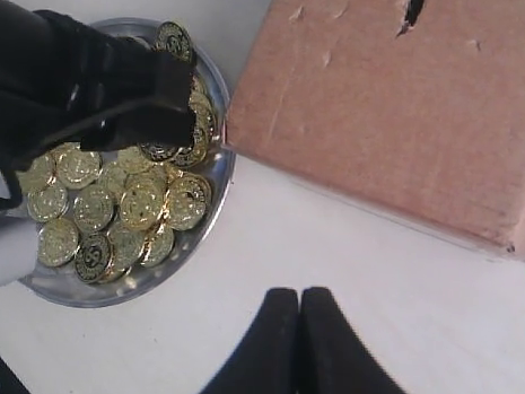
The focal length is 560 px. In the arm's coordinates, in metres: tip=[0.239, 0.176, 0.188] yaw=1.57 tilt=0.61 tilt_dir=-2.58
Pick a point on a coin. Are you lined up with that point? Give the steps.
Coin: at (58, 235)
Where the gripper would land if lowered vertically: (422, 287)
Offset right in the image ≈ -0.253 m
Offset up in the image ≈ 0.030 m
Image right, in the arm's axes = (cos(yaw), sin(yaw)) = (cos(1.57), sin(1.57)) = (0.001, 1.000)
Image up, in the arm's axes = (-sin(yaw), cos(yaw)) = (-1.000, 0.001)
Move = offset right × image right + offset up × image up = -0.253 × (0.001, 1.000) + 0.030 × (-1.000, 0.001) = (-0.030, -0.253) m
New position = tip + move = (0.239, 0.176) + (-0.030, -0.253) = (0.209, -0.077) m
Length of the move = √((-0.030)² + (-0.253)²) = 0.255 m
Lined up (within 0.02 m)? 0.255 ≥ 0.02, so no
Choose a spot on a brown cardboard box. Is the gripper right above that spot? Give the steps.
Brown cardboard box: at (439, 123)
Where the gripper would land if lowered vertically: (422, 287)
Offset right in the image ≈ 0.021 m
Offset up in the image ≈ 0.070 m
Image right, in the arm's axes = (cos(yaw), sin(yaw)) = (cos(1.57), sin(1.57)) = (0.001, 1.000)
Image up, in the arm's axes = (-sin(yaw), cos(yaw)) = (-1.000, 0.001)
Move = offset right × image right + offset up × image up = 0.021 × (0.001, 1.000) + 0.070 × (-1.000, 0.001) = (-0.070, 0.021) m
New position = tip + move = (0.239, 0.176) + (-0.070, 0.021) = (0.169, 0.197) m
Length of the move = √((-0.070)² + 0.021²) = 0.073 m
Lined up (within 0.02 m)? 0.073 ≥ 0.02, so no
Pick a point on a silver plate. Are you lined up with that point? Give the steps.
Silver plate: at (58, 286)
Where the gripper would land if lowered vertically: (422, 287)
Offset right in the image ≈ -0.248 m
Offset up in the image ≈ -0.006 m
Image right, in the arm's axes = (cos(yaw), sin(yaw)) = (cos(1.57), sin(1.57)) = (0.001, 1.000)
Image up, in the arm's axes = (-sin(yaw), cos(yaw)) = (-1.000, 0.001)
Move = offset right × image right + offset up × image up = -0.248 × (0.001, 1.000) + (-0.006) × (-1.000, 0.001) = (0.006, -0.248) m
New position = tip + move = (0.239, 0.176) + (0.006, -0.248) = (0.245, -0.072) m
Length of the move = √(0.006² + (-0.248)²) = 0.248 m
Lined up (within 0.02 m)? 0.248 ≥ 0.02, so no
